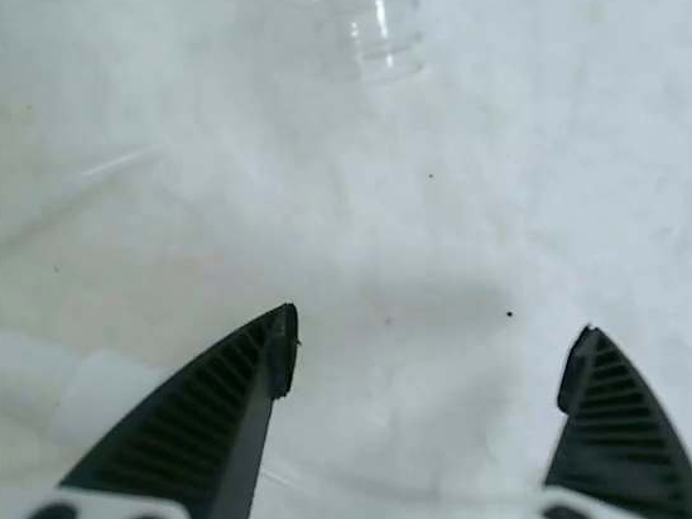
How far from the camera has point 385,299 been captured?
0.14m

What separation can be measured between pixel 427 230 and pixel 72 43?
98 mm

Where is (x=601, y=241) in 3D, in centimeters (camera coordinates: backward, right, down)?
(-14.6, 6.5, -0.4)

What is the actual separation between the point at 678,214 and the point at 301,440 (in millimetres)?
112

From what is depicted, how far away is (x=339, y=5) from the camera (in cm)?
13.9

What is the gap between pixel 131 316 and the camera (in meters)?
0.14

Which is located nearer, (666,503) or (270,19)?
(666,503)

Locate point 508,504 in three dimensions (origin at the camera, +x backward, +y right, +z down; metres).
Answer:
(-0.150, 0.042, 0.064)

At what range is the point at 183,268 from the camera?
14.2 cm

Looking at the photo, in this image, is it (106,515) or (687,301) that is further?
(687,301)

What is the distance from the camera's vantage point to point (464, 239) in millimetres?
144

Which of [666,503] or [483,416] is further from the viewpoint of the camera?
[483,416]

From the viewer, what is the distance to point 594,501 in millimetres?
80

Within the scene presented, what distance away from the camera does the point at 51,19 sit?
0.448 feet

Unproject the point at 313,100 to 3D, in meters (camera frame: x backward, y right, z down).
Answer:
(-0.141, -0.008, -0.039)

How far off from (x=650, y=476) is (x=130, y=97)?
13.2cm

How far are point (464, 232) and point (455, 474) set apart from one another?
6.3 cm

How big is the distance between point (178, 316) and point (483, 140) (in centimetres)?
8.8

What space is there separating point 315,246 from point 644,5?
0.328 ft

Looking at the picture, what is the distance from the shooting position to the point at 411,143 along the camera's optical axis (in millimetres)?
142

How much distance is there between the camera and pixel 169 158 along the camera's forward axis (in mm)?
140
